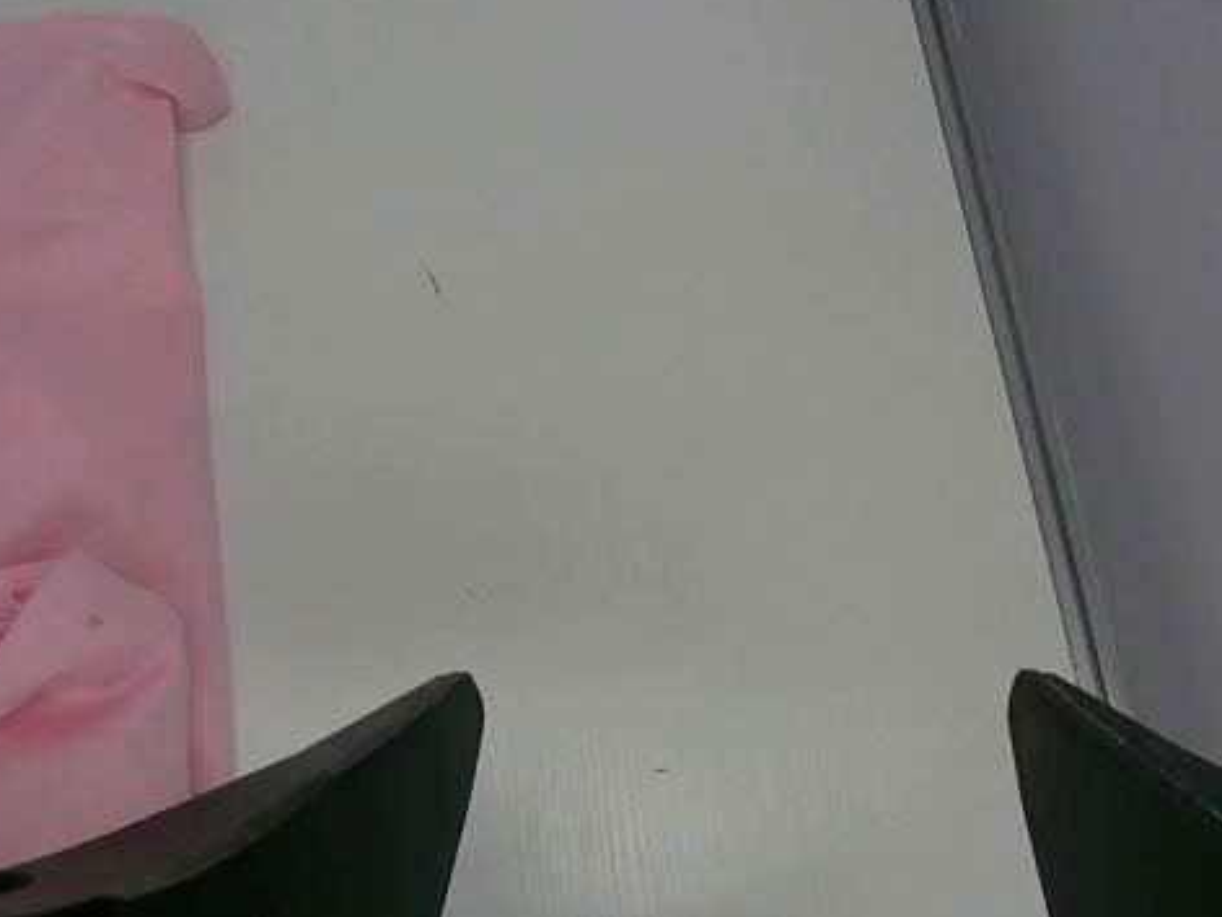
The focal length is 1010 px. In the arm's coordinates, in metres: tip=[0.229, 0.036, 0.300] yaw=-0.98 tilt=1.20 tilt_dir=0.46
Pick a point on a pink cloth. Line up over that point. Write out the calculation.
Pink cloth: pixel (76, 718)
Spot straight below the gripper: (526, 818)
Gap right in the picture ≈ -0.157 m
Gap up in the picture ≈ 0.027 m
Picture right, in the arm's axes = (cos(yaw), sin(yaw)) = (cos(-0.98), sin(-0.98)) = (0.557, -0.830)
Picture up, in the arm's axes = (-sin(yaw), cos(yaw)) = (0.830, 0.557)
Move = gap right × picture right + gap up × picture up = -0.157 × (0.557, -0.830) + 0.027 × (0.830, 0.557) = (-0.065, 0.145) m
New position = tip + move = (0.229, 0.036) + (-0.065, 0.145) = (0.164, 0.181) m
Distance to move = √((-0.065)² + 0.145²) = 0.159 m
Lined up already (within 0.02 m)? 0.159 ≥ 0.02, so no
